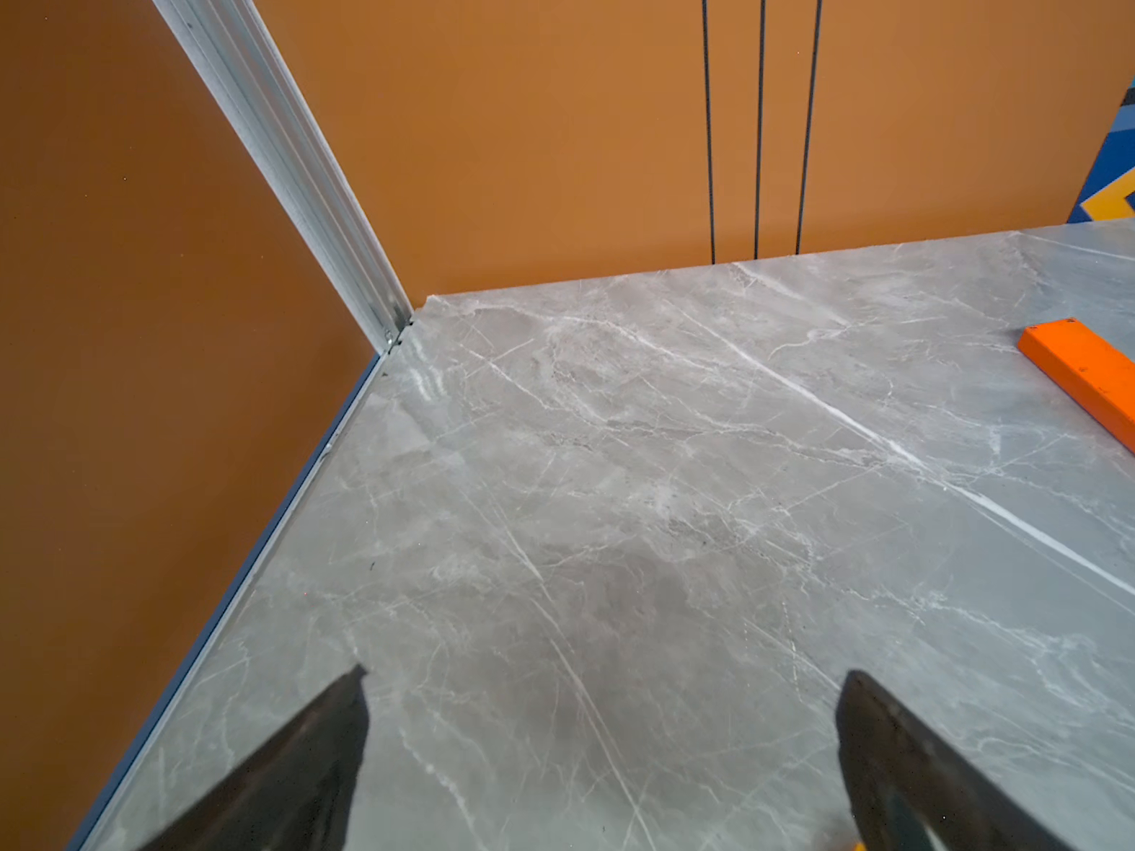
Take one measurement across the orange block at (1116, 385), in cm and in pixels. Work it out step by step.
Physical span: about 3.6 cm
Opposite edges: (1093, 416), (1134, 363)
Apparent span = sqrt((1134 - 1093)^2 + (416 - 363)^2) = 67 px
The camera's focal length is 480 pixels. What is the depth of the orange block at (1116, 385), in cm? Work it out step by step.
Depth = focal length * physical span / apparent span = 480 * 3.6 / 67 = 25.8 cm
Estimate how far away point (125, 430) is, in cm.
29.5
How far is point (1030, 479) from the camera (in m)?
0.245
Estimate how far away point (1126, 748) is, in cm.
17.4
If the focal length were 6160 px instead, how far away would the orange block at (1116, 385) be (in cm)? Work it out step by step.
Depth = focal length * physical span / apparent span = 6160 * 3.6 / 67 = 331.0 cm
